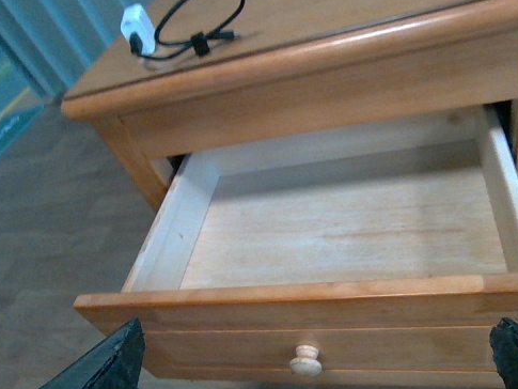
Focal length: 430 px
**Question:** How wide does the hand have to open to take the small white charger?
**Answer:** 3.1 cm

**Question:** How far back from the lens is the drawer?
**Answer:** 43.2 cm

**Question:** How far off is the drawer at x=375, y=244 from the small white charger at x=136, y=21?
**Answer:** 32.0 cm

